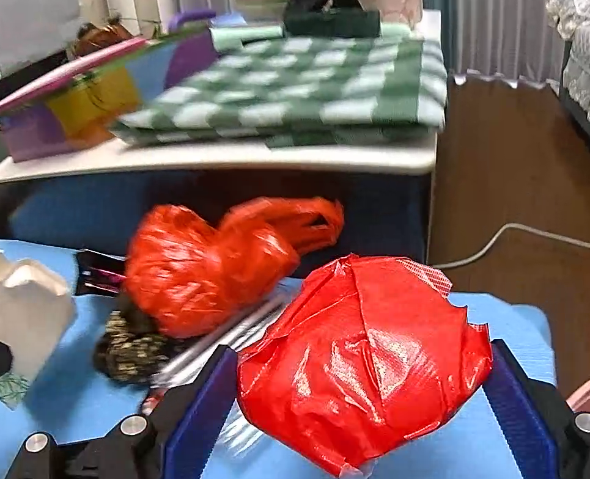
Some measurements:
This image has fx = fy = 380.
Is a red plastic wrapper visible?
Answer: yes
